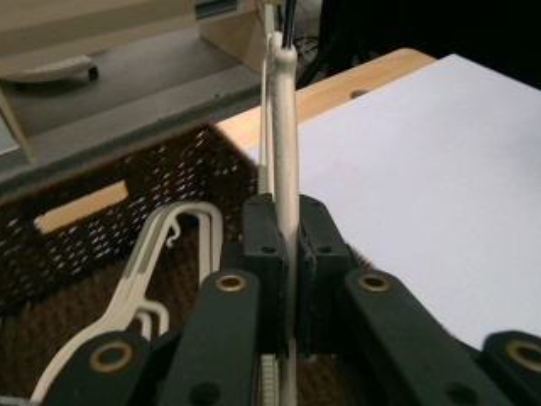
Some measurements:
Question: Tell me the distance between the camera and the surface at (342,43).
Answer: around 1.632 meters

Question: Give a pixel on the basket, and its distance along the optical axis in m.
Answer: (12,246), 0.278 meters

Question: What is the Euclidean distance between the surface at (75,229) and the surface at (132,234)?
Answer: around 0.059 meters

